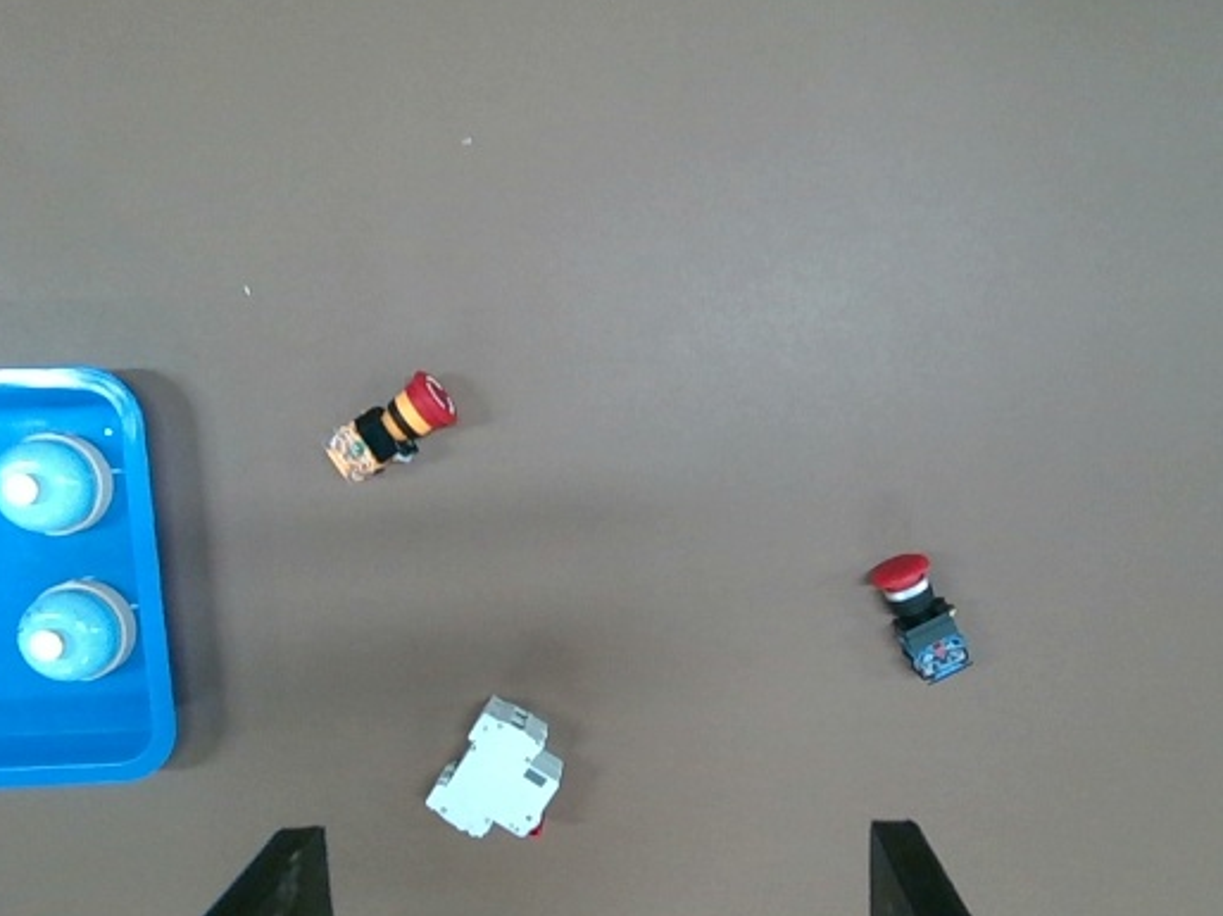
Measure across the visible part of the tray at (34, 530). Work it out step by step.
Actual size: about 26.3 cm
Endpoints: (34, 369), (34, 783)
Size in the image = 783 - 369 = 414 px
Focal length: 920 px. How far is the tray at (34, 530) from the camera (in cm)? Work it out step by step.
Depth = focal length * actual size / size in the image = 920 * 26.3 / 414 = 58.4 cm
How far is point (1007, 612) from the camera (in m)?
0.606
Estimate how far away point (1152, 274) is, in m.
0.579
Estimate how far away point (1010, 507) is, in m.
0.597
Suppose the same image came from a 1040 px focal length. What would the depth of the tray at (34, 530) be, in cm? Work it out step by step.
Depth = focal length * actual size / size in the image = 1040 * 26.3 / 414 = 66.1 cm
